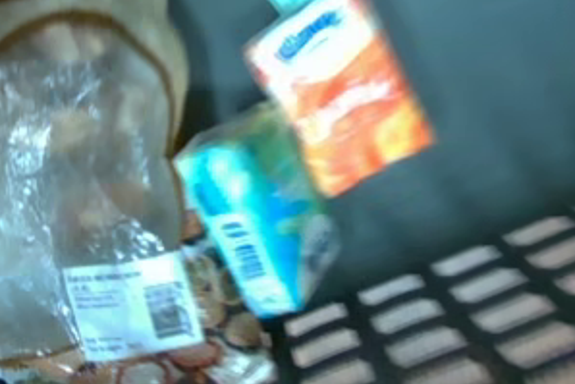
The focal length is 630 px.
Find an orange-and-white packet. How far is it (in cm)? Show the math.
Position in the image: (325, 64)
Edges: (297, 12), (381, 168)
Span in pixels = √((381 - 297)² + (168 - 12)²) = 177 px
Actual span ≈ 7.3 cm
Distance = focal length · actual span / span in pixels = 630 · 7.3 / 177 = 26.0 cm
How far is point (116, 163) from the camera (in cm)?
23.4
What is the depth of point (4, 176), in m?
0.223
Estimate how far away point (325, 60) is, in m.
0.253
